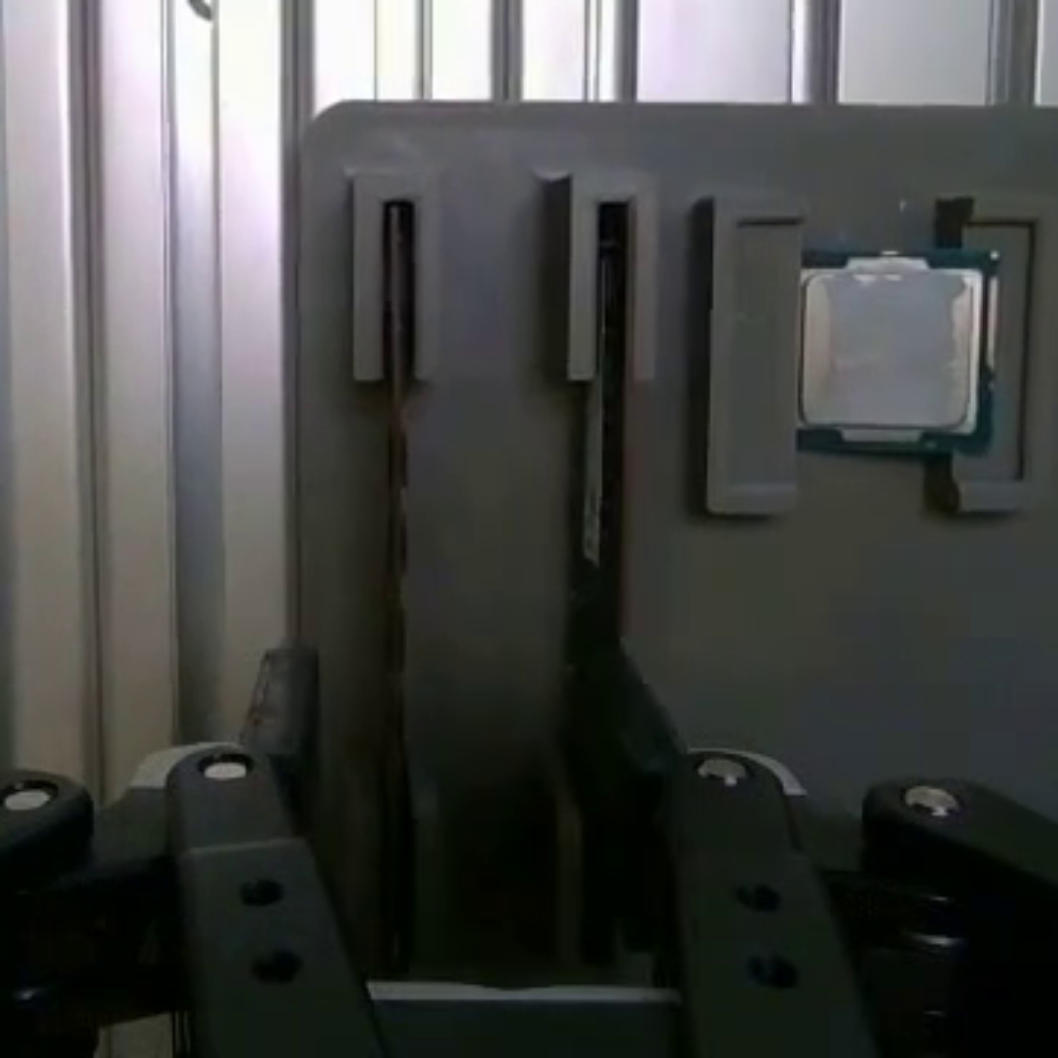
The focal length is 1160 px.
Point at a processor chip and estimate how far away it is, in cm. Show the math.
Position in the image: (892, 325)
Endpoints: (894, 452), (899, 256)
Span in the image = √((899 − 894)² + (452 − 256)²) = 196 px
Real span ≈ 3.6 cm
Distance from the camera = focal length × real span ÷ span in the image = 1160 × 3.6 ÷ 196 = 21.3 cm
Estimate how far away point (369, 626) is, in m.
0.218
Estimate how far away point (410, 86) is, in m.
0.217
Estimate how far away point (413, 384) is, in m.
0.212
